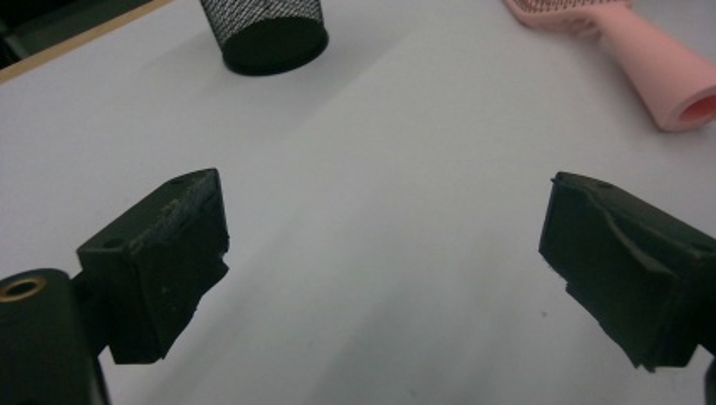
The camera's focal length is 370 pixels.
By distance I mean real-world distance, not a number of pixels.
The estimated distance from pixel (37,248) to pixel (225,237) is 14.5 cm.
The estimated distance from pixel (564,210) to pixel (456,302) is 6.1 cm.
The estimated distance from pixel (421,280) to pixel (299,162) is 9.3 cm.
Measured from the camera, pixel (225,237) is 9.6 cm away.
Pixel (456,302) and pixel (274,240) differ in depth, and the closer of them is pixel (456,302).
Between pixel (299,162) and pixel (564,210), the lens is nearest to pixel (564,210).
